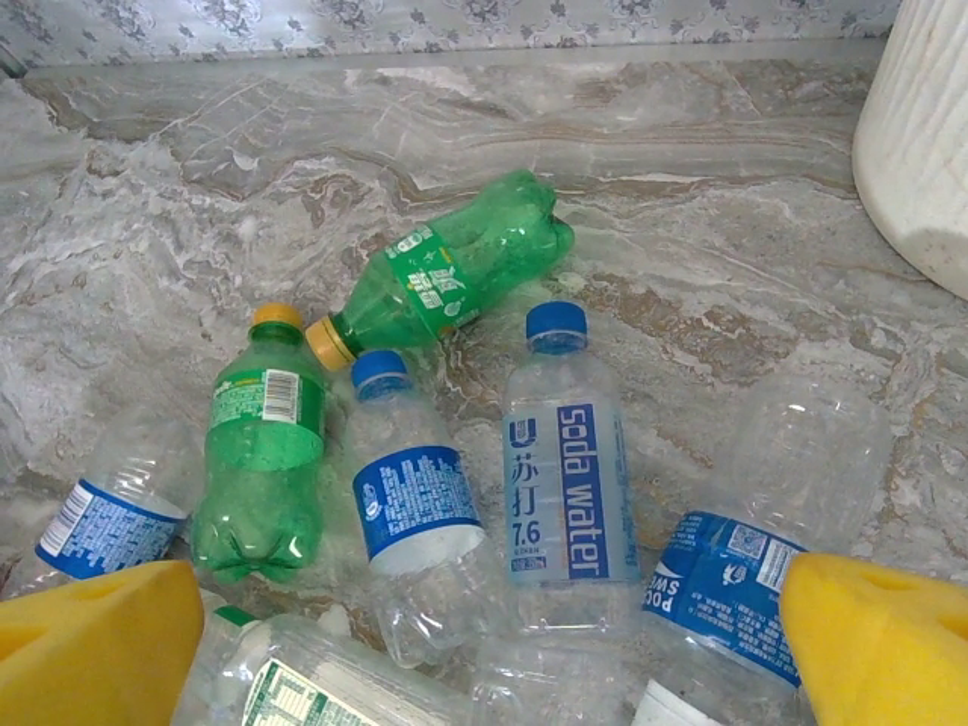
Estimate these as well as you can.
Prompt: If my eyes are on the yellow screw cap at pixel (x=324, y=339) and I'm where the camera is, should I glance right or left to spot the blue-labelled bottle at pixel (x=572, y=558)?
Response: Right.

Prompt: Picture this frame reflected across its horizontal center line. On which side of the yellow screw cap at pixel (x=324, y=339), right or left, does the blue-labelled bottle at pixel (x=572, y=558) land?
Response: Right.

